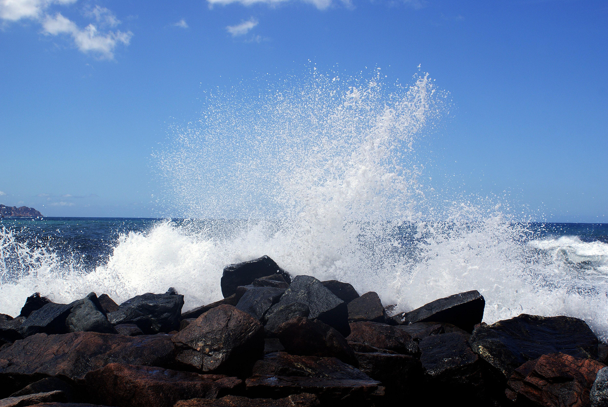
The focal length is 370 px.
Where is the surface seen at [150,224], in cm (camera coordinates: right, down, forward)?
(-1944, 273, 4641)

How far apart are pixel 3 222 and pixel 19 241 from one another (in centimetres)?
3694

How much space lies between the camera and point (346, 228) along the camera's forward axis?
30.3ft

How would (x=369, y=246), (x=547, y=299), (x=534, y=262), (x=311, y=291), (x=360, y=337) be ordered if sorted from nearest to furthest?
(x=360, y=337) → (x=311, y=291) → (x=547, y=299) → (x=369, y=246) → (x=534, y=262)

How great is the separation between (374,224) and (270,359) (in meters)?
6.52

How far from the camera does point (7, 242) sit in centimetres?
1366

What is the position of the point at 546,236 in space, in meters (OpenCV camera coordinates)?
(22.18, 3.04, 33.29)

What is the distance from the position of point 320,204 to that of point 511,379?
6.47 meters

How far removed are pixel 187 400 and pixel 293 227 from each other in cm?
696

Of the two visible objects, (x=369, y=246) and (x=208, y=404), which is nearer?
(x=208, y=404)

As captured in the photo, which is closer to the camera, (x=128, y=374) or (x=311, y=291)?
(x=128, y=374)

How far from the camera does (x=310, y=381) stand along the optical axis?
3.08m

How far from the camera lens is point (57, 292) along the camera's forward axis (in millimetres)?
8020

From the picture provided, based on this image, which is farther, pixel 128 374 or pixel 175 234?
pixel 175 234

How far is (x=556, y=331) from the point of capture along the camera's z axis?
507 centimetres

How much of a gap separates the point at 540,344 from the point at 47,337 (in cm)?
599

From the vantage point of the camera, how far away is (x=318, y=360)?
3455mm

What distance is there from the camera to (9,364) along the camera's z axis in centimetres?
390

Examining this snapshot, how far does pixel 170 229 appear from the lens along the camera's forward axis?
428 inches

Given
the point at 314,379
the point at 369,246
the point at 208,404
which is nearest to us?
the point at 208,404

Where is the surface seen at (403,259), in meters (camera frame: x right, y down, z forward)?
(2.54, 1.44, 9.32)

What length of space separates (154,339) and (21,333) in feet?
8.51

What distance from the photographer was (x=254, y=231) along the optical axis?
1017cm
